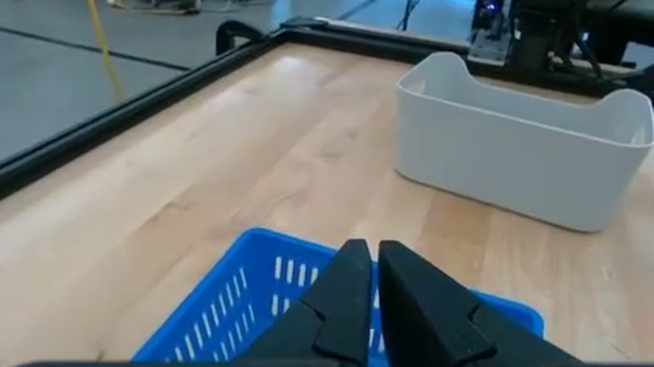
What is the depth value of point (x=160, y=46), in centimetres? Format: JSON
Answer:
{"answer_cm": 313}
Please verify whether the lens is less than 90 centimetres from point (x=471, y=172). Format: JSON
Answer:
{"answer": true}
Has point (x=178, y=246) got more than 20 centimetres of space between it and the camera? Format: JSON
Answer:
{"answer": true}
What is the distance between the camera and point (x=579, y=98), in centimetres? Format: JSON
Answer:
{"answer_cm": 65}
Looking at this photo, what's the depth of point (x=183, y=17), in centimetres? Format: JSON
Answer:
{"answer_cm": 373}
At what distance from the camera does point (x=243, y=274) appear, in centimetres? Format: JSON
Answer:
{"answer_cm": 27}
